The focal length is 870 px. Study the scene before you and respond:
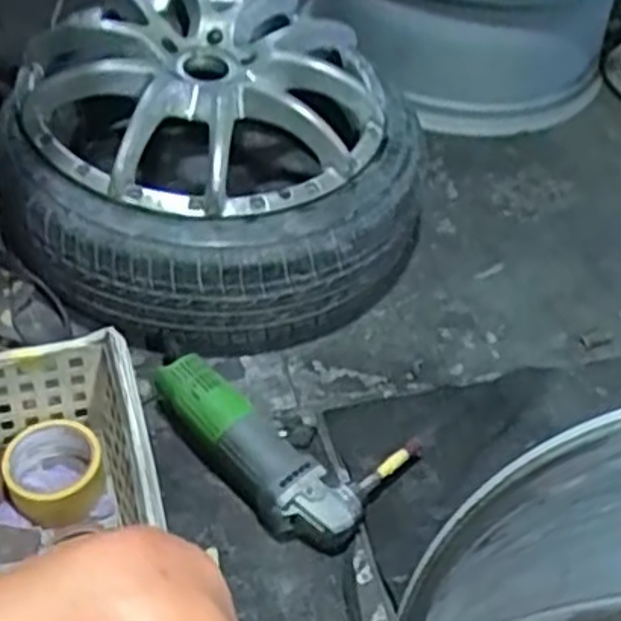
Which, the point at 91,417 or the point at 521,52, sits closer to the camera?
the point at 91,417

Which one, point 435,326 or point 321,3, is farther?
point 321,3

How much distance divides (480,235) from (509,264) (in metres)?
0.064

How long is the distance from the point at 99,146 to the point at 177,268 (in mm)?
397

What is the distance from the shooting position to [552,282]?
114.0cm

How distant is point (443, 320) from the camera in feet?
3.508

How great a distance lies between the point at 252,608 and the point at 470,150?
779mm

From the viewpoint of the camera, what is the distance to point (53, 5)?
5.299 ft

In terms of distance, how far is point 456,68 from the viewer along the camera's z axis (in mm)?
1304

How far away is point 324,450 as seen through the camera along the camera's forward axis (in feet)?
3.047

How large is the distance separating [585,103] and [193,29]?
2.261 feet

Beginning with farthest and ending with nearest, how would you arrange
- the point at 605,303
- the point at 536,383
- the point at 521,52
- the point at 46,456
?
the point at 521,52 → the point at 605,303 → the point at 536,383 → the point at 46,456

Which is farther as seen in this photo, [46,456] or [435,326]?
[435,326]

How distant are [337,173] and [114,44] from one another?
306 millimetres

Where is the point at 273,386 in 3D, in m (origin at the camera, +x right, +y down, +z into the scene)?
(-0.042, 0.086, 0.975)

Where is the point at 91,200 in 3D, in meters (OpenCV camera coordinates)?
(-0.231, -0.116, 0.908)

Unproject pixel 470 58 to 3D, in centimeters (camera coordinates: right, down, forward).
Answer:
(23.2, -36.8, 129.6)

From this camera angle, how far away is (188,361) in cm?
88.9

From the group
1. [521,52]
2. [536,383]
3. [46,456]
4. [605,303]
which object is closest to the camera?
[46,456]

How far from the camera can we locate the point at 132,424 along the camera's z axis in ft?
2.425

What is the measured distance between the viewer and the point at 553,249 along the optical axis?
3.895 ft

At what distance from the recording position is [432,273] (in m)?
1.135

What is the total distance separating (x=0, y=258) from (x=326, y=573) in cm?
55.1
